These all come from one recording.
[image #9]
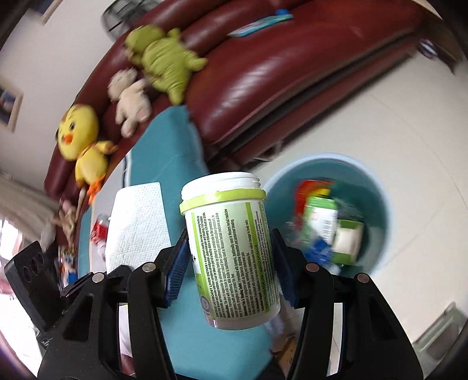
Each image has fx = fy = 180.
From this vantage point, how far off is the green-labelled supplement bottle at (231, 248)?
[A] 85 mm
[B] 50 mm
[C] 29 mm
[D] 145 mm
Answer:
[A]
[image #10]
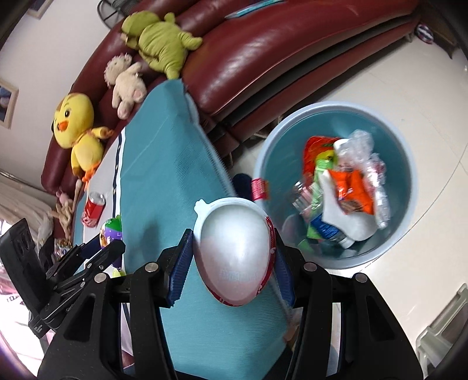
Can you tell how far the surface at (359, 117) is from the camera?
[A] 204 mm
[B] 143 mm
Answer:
[A]
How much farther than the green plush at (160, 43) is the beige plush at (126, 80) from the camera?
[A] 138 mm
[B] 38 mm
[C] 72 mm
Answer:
[A]
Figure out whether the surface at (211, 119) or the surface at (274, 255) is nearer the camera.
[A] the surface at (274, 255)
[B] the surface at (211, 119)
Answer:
[A]
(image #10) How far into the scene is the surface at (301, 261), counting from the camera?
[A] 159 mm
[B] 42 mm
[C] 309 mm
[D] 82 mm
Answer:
[D]
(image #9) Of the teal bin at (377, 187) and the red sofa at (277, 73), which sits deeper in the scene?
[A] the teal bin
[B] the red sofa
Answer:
[B]
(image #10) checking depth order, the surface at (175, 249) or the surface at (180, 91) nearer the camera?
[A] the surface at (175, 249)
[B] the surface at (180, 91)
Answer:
[A]
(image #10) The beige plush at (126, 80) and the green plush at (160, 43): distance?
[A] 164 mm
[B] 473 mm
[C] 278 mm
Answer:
[C]
